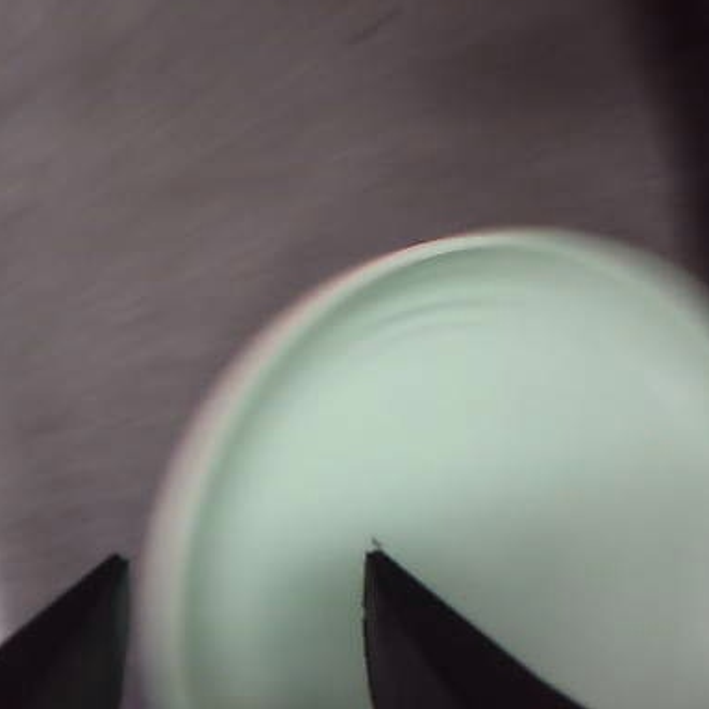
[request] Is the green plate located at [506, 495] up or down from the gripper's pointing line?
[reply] down
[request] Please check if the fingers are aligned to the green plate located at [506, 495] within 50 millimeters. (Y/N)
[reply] N
